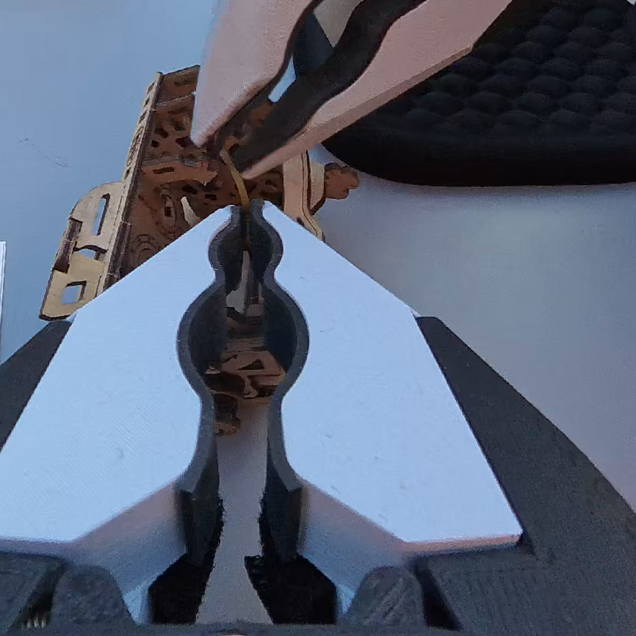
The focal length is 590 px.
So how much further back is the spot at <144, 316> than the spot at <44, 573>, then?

Something like 3.3 cm.

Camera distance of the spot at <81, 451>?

Somewhere near 7.4 cm.

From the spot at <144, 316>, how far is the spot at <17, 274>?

approx 13.5 cm

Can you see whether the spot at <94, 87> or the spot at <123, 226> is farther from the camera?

The farther one is the spot at <94, 87>.

